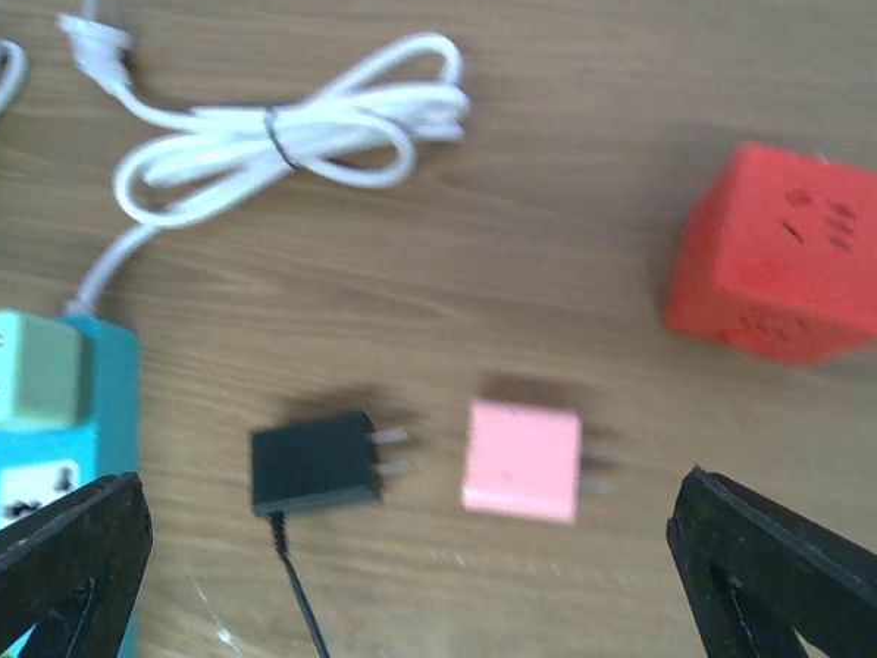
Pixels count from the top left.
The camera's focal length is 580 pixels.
Q: Is the red cube still farther away than 2 in along the line the tool tip is pointing? True or false?
A: True.
Q: How much left-right adjustment before the fingers are lined up with the red cube?
A: 4.9 in right.
Q: Left or right: where is the small pink adapter relative to the jaws?
A: Right.
Q: What's the horizontal offset of the plug near [16, 363] from the tool tip in this view?
A: 5.5 in left.
